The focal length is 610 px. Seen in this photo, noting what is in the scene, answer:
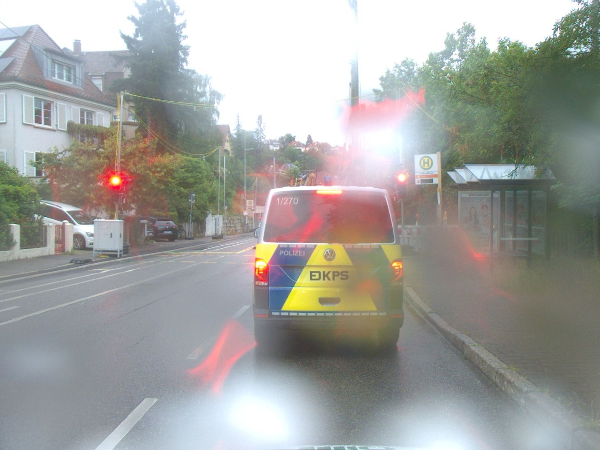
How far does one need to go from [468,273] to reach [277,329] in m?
10.0

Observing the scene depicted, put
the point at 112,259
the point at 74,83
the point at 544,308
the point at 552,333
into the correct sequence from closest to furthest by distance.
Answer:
1. the point at 552,333
2. the point at 544,308
3. the point at 112,259
4. the point at 74,83

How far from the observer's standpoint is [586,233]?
20.3 m

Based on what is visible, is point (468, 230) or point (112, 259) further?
point (112, 259)

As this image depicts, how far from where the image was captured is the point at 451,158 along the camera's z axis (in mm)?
28414

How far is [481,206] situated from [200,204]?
2796 centimetres

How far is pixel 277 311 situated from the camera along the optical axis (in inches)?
275

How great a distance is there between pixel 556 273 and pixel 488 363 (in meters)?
6.83

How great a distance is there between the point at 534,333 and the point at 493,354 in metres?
1.52

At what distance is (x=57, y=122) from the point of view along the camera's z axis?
37.0 meters

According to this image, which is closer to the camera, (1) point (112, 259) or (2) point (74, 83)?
(1) point (112, 259)

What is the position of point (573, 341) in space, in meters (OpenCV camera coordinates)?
(3.21, 1.30, 7.04)

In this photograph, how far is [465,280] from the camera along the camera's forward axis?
14192 millimetres

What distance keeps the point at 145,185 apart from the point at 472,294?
65.7 ft

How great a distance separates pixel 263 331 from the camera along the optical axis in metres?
6.97

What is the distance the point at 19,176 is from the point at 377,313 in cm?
2851

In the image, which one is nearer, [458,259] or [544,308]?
[544,308]

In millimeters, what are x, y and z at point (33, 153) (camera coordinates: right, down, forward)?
(-15256, -3886, 35125)

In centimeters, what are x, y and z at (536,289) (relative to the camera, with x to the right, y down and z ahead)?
(467, 122, 1184)

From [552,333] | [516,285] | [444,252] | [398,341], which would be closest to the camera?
[398,341]

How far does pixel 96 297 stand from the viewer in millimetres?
11873

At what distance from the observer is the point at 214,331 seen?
8477 millimetres

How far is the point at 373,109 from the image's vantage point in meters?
55.6
